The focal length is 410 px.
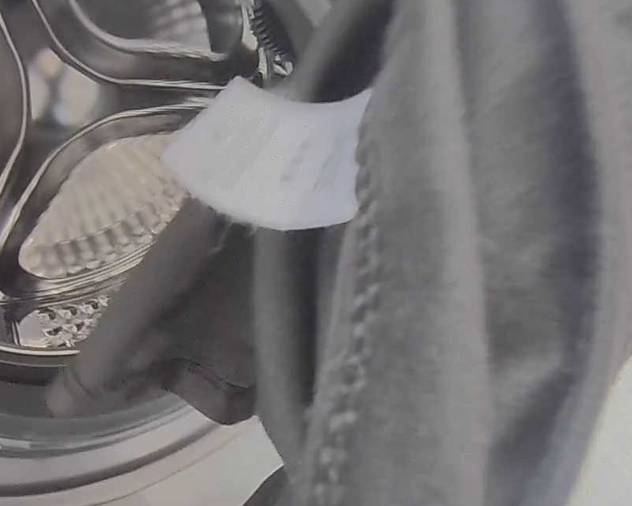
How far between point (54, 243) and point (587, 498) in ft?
3.299

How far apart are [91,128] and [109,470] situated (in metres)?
0.338

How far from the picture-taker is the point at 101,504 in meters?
0.282

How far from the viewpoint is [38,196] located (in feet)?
1.374

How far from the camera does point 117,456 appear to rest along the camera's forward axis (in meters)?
0.277

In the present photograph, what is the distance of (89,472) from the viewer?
265 millimetres

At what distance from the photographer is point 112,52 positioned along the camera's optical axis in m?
0.397

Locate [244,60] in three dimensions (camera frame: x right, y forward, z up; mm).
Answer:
(-99, 508, 247)

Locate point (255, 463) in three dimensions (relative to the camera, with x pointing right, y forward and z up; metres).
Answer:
(-0.070, 0.410, -0.221)

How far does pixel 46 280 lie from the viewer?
47.6 centimetres

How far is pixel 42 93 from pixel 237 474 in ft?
1.394

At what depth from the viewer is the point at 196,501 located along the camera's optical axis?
368mm

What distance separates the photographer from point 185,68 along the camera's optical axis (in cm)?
46.5

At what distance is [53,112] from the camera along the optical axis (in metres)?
0.382

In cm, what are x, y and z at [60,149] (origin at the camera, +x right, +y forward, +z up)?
(-27.7, 40.6, 10.9)
